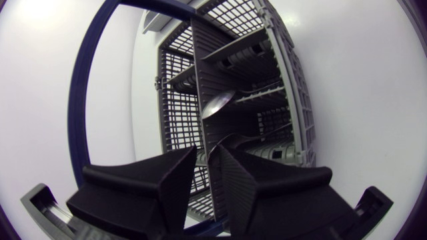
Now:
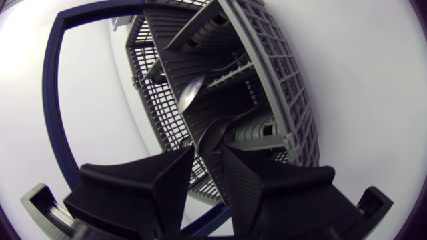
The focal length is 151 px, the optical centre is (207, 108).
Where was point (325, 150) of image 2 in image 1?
hidden
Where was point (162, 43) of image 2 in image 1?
[200, 53]
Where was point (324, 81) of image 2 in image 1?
[330, 125]
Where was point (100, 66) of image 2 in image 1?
[117, 63]
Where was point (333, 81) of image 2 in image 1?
[337, 127]
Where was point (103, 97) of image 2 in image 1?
[111, 93]
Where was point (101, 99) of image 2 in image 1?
[108, 94]
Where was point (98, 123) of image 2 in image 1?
[98, 115]
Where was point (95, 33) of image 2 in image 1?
[122, 29]
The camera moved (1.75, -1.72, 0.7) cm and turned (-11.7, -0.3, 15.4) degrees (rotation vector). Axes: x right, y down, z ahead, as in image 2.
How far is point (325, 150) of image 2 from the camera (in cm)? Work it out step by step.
Match in image 1: hidden, so can't triangulate
Estimated depth ≈ 14.7 cm
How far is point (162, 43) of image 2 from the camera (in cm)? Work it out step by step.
Match in image 1: (200, 53)
Lens distortion: too large to triangulate
Estimated depth ≈ 12.6 cm
